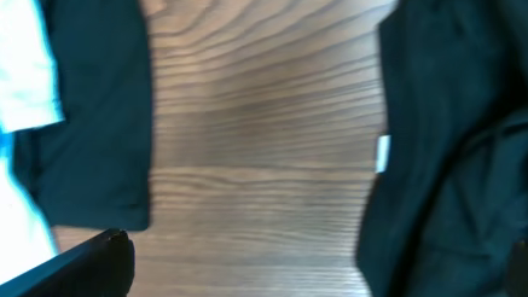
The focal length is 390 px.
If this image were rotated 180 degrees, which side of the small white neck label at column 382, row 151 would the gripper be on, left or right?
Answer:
Right
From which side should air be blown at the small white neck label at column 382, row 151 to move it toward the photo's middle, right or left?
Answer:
Right
